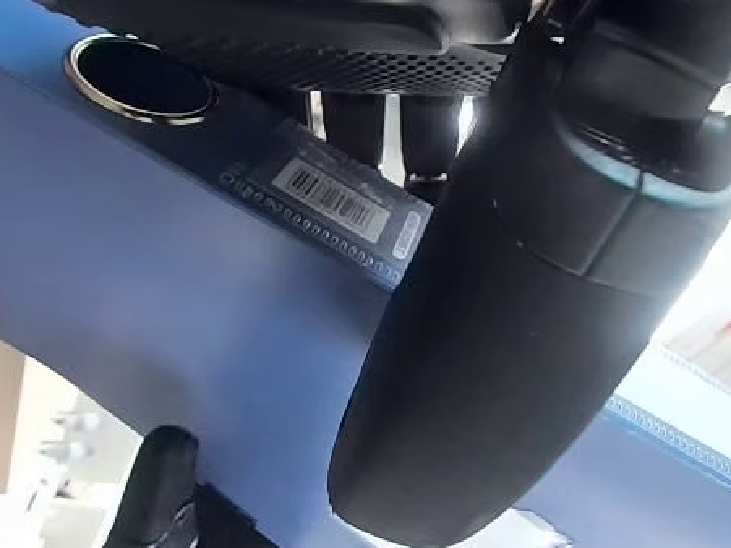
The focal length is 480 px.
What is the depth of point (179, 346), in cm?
13.8
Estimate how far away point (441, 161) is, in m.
0.131
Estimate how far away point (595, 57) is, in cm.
4.7
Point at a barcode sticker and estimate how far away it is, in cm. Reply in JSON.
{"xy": [300, 179], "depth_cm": 9.9}
